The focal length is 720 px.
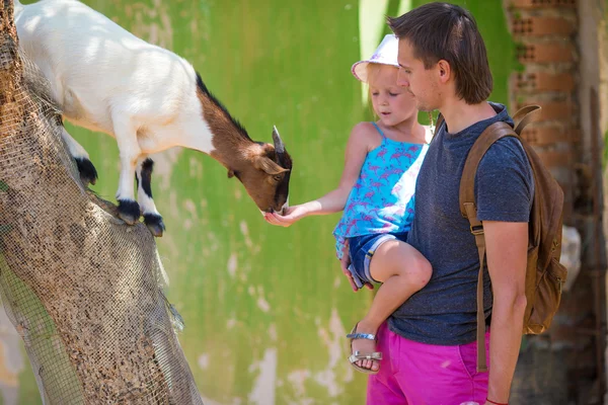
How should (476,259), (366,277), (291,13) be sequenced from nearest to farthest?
(476,259) < (366,277) < (291,13)

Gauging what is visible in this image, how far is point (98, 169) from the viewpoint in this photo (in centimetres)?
507

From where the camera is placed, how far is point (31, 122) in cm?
250

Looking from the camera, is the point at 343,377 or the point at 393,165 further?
the point at 343,377

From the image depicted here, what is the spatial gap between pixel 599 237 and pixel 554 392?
132cm

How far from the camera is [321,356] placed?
17.5ft

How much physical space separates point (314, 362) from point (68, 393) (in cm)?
286

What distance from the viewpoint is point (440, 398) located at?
238 centimetres

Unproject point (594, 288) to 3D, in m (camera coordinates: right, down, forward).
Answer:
(2.35, 0.69, 5.83)

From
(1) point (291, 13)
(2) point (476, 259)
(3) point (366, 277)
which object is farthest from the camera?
(1) point (291, 13)

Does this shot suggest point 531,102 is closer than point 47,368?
No

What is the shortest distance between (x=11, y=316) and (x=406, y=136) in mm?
1755

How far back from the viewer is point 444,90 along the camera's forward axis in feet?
7.48

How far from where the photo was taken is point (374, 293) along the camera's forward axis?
522 cm

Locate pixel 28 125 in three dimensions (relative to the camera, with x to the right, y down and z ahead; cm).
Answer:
(-95, -27, 249)

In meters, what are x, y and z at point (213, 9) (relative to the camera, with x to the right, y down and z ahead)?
(-0.65, -1.38, 5.14)

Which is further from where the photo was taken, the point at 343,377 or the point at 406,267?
the point at 343,377

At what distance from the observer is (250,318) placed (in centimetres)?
524

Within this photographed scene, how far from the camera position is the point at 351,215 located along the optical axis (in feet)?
9.68

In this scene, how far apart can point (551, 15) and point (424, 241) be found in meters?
3.98

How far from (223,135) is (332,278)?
2.36m

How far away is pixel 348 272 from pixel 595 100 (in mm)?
3615

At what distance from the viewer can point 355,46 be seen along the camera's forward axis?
5.16 metres
